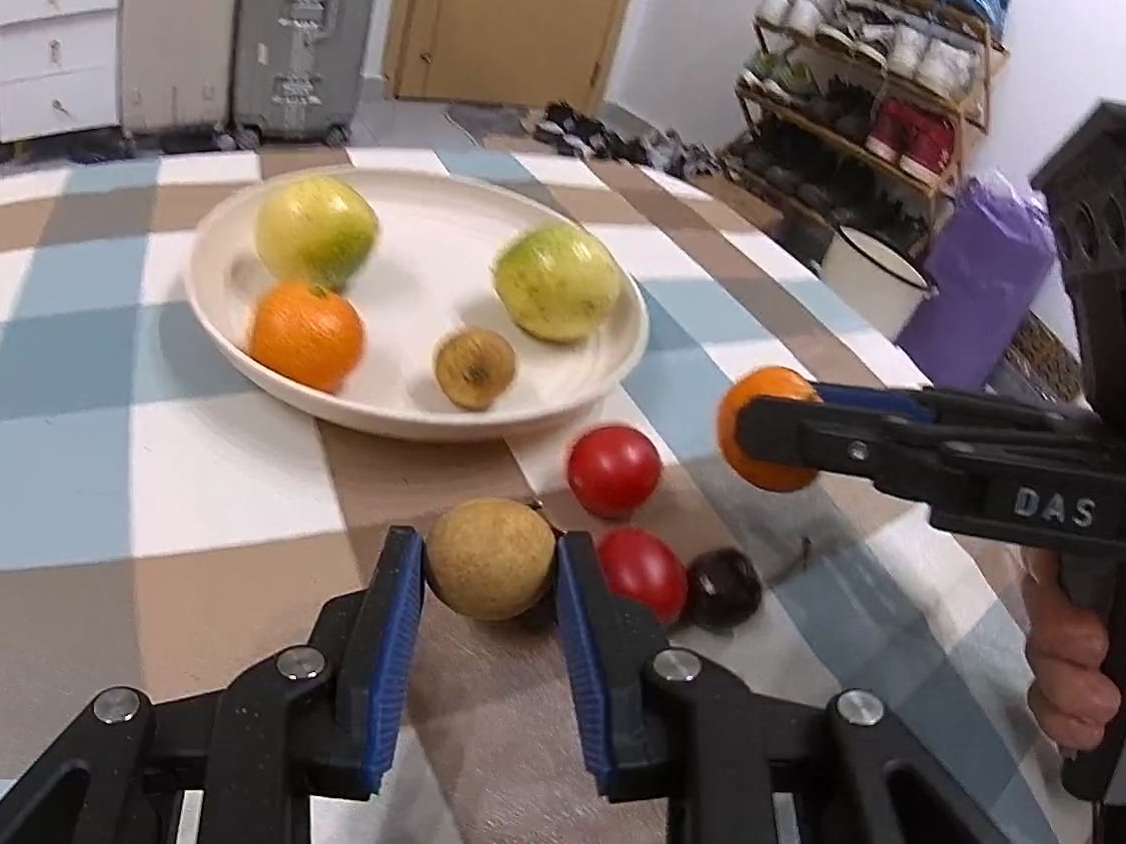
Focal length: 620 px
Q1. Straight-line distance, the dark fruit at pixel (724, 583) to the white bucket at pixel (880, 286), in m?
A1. 1.138

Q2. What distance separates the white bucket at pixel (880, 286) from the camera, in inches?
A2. 40.3

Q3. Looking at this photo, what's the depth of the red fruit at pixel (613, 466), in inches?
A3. 7.5

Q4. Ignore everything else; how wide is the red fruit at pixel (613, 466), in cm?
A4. 3.0

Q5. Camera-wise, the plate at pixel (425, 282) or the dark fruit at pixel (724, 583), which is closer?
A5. dark fruit

